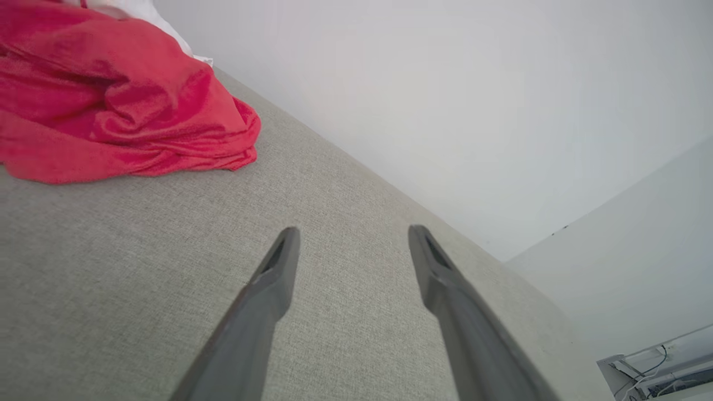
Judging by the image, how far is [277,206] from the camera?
0.854ft

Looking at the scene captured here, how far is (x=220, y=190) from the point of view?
236mm

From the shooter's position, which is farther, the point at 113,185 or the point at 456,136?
the point at 456,136

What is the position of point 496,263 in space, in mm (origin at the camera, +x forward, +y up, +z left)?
(468, -121, -246)

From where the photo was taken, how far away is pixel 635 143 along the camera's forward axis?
0.583m

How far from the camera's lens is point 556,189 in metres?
0.667

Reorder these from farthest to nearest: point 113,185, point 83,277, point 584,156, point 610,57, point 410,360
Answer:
point 584,156
point 610,57
point 410,360
point 113,185
point 83,277

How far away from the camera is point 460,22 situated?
1.548ft

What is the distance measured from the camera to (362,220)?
320 mm

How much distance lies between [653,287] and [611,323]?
25.8cm

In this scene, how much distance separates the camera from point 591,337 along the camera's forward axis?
43.08 inches

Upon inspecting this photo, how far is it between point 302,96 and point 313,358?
0.492m

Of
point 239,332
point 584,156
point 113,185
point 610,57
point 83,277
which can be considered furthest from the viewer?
point 584,156

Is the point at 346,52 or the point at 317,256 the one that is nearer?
the point at 317,256

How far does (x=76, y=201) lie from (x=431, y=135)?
1.866 feet

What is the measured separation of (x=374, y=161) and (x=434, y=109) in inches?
6.86

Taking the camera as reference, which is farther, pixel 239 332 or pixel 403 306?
pixel 403 306

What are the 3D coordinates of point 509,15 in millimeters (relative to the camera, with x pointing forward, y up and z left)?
(462, 312, -271)

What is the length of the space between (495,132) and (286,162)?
1.587ft

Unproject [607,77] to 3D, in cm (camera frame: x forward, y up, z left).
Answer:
(50.8, 22.9, -49.9)

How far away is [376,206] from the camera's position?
359 mm

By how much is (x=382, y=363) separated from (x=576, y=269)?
3.122 feet

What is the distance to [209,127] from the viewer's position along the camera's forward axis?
0.727 feet
